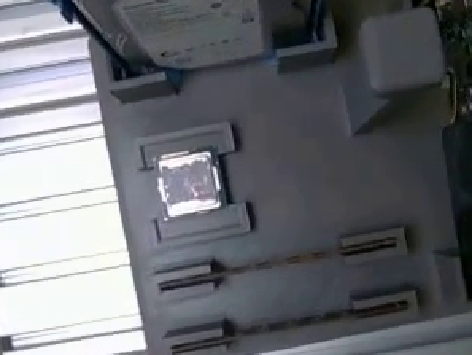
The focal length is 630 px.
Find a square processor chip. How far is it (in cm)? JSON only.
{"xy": [193, 190], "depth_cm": 35.9}
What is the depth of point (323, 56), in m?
0.351
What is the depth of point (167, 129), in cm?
36.9
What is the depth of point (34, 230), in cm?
37.8
